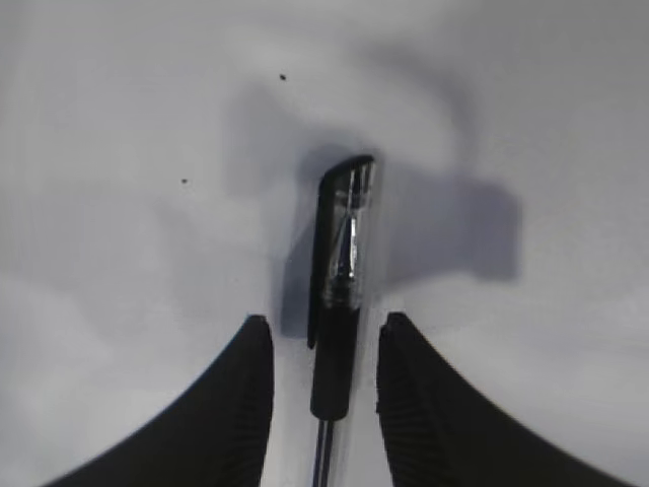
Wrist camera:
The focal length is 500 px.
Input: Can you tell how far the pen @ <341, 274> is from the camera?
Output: 4.8 inches
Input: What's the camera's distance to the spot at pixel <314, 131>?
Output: 4.8 inches
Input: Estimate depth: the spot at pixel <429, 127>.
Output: 4.7 inches
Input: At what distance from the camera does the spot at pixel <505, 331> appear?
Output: 5.1 inches
